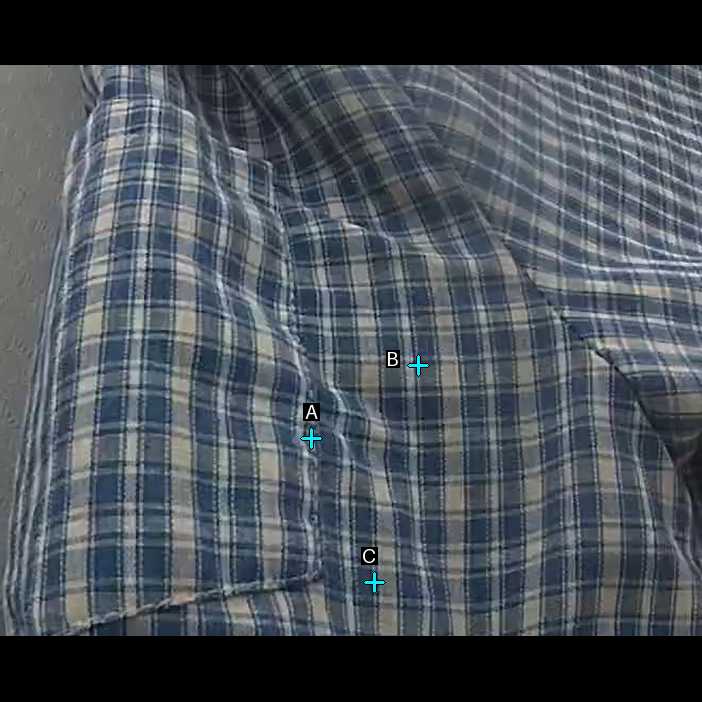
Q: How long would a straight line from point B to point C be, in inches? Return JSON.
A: {"answer_in": 1.9}
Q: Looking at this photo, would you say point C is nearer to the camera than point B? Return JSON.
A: {"answer": true}
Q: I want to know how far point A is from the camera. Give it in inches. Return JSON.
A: {"answer_in": 6.0}
